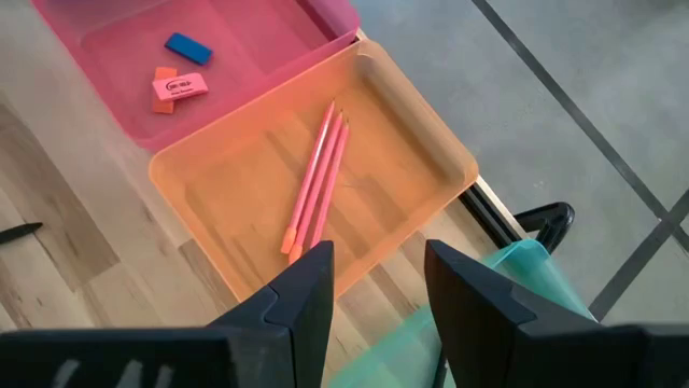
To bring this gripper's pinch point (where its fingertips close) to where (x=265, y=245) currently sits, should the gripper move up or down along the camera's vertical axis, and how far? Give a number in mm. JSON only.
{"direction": "down", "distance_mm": 32}

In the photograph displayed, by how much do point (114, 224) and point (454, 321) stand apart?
34.7cm

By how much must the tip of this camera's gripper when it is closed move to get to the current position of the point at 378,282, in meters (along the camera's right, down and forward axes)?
(0.018, 0.073, 0.257)

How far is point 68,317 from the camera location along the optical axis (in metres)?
0.30

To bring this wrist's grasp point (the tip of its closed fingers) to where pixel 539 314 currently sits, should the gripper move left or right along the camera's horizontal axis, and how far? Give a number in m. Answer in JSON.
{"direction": "right", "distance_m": 0.023}

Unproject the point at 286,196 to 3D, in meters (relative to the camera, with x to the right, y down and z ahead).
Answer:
(-0.068, 0.001, 0.369)

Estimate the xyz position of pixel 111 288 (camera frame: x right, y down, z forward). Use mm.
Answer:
(-216, 84, 311)

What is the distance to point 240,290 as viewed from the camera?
334 mm

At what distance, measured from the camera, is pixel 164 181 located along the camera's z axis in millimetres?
318

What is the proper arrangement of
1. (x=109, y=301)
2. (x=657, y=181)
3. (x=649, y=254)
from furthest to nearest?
1. (x=657, y=181)
2. (x=649, y=254)
3. (x=109, y=301)

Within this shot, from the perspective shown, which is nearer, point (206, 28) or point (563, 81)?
point (206, 28)

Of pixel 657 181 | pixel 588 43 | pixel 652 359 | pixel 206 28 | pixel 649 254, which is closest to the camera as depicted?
pixel 652 359

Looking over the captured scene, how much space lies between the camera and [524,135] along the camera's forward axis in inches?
60.66

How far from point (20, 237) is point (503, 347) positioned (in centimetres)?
40.3

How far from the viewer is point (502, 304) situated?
66mm

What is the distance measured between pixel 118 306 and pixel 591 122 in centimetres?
196.4

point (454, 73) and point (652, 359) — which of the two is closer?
point (652, 359)

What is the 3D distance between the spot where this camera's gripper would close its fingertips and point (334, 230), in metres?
0.26

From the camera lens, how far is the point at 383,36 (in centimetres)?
150.7

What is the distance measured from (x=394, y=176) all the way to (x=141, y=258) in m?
0.27

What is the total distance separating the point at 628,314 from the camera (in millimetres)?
1420

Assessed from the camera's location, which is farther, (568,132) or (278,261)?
(568,132)

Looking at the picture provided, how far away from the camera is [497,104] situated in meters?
1.55

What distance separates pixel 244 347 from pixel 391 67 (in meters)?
0.38

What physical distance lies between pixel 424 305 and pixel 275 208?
189 millimetres

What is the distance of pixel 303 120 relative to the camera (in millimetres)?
397

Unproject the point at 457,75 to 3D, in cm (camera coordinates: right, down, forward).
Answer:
(47.1, -53.0, 154.2)
